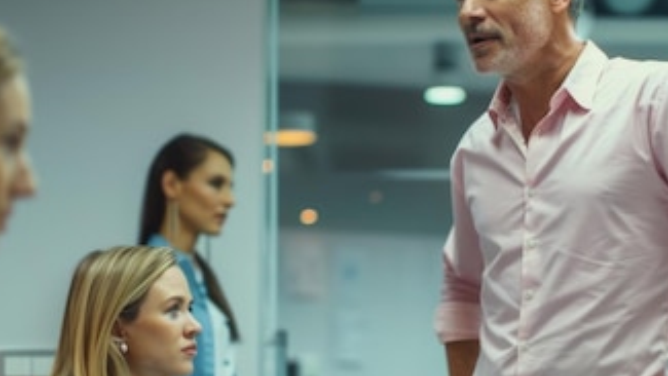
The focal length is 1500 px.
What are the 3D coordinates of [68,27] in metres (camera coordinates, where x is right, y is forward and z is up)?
(-0.73, 4.26, 0.44)

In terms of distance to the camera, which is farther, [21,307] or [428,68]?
[428,68]

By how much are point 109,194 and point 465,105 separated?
4.85 feet

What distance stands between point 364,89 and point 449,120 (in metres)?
0.32

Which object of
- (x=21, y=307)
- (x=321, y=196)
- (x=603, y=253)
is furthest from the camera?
(x=321, y=196)

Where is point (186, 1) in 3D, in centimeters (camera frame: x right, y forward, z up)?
(-41, 427, 52)

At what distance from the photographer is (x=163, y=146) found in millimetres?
4167

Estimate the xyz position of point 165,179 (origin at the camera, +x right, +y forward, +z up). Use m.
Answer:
(-0.45, 4.07, 0.02)

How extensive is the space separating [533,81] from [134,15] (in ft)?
7.53

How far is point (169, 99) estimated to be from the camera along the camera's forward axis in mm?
4222

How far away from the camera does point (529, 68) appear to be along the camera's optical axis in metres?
2.14

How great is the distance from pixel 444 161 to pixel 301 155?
1.71ft

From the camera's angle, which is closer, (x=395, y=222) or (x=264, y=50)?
(x=264, y=50)

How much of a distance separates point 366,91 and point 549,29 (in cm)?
298

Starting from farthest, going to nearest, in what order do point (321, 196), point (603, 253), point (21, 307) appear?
point (321, 196), point (21, 307), point (603, 253)

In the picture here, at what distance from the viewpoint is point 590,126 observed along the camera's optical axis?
6.75ft

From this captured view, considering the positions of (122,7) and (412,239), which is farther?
(412,239)

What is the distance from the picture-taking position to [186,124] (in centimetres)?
421

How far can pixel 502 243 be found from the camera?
2085 mm

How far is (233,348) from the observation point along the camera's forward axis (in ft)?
13.1

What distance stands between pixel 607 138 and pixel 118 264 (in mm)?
744

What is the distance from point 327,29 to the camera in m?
4.96

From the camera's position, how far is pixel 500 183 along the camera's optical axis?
2.13m
